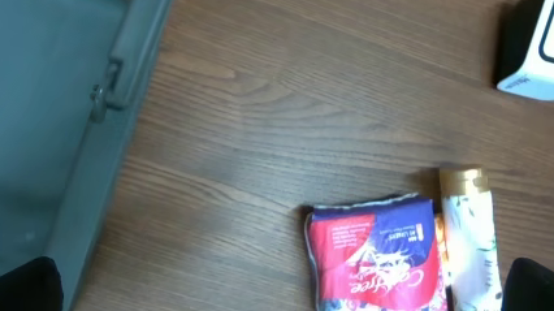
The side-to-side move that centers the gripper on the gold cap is 20cm to the right.
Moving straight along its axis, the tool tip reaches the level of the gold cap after 31cm.
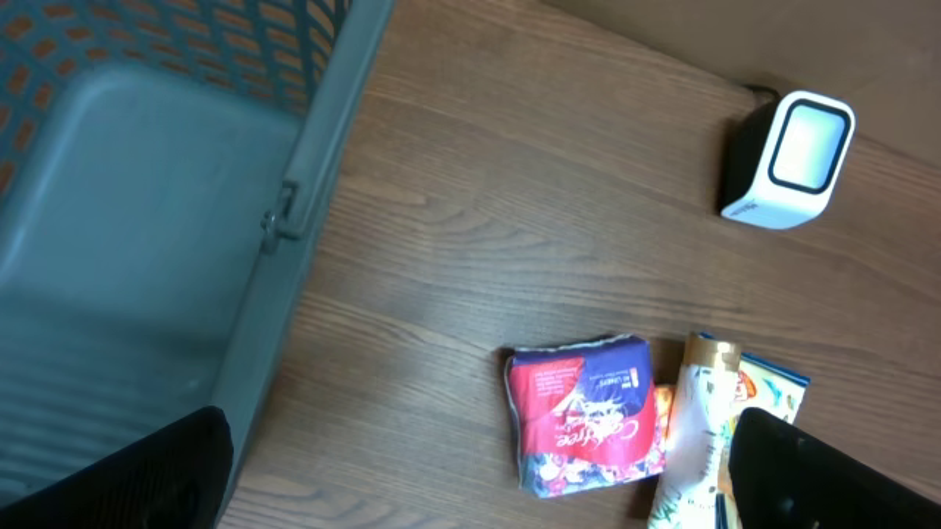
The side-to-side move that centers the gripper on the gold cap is 22cm to the right.
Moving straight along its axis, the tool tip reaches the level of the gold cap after 28cm.
